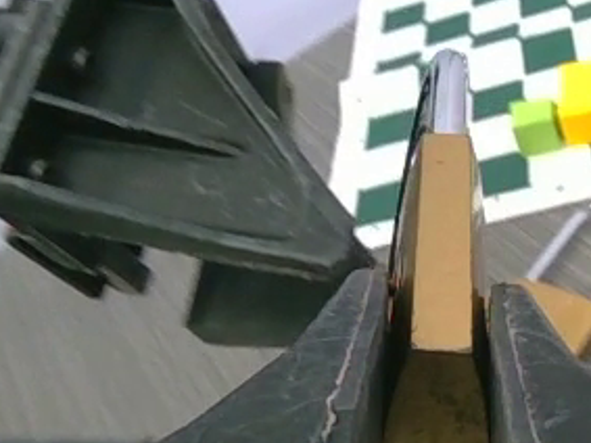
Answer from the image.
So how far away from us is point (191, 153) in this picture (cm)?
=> About 21.5 cm.
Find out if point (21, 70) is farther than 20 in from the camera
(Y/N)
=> N.
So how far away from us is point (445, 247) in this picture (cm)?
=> About 13.5 cm.
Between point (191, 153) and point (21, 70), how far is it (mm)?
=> About 42 mm.
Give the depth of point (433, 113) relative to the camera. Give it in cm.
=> About 17.9 cm.
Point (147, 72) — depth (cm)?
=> About 22.7 cm.
